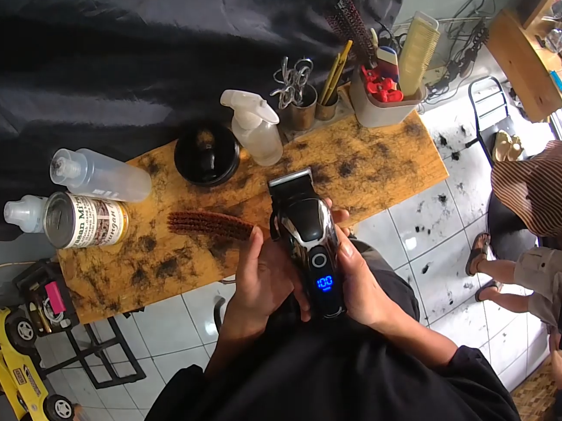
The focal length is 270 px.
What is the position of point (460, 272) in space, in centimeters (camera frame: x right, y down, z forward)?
(99.7, 34.5, 119.2)

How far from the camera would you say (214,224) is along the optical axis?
374mm

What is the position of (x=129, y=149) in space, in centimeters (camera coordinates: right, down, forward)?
(-24.0, -9.7, 36.7)

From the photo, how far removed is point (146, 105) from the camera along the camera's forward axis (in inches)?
11.26

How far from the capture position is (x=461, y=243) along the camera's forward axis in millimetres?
1199

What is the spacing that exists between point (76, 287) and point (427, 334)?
630 millimetres

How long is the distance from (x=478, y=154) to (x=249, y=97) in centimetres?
150.9

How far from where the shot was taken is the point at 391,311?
26.3 centimetres

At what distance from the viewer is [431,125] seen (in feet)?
4.250

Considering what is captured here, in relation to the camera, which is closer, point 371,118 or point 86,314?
point 371,118

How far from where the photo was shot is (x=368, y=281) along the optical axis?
0.761 feet

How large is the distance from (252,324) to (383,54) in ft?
1.190

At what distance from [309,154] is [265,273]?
0.214 metres

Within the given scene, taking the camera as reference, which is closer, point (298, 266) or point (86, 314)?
point (298, 266)

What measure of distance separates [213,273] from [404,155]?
363 mm

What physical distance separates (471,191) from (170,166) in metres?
1.502

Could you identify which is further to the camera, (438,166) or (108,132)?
(438,166)

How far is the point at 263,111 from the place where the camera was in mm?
237

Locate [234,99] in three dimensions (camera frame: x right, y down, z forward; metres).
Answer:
(-0.041, -0.102, 0.226)

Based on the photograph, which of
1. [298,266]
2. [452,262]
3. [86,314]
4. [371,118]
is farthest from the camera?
[452,262]

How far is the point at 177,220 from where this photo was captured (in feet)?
1.235

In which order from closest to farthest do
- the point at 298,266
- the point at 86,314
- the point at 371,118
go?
the point at 298,266 → the point at 371,118 → the point at 86,314

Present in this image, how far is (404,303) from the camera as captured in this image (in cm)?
42.2
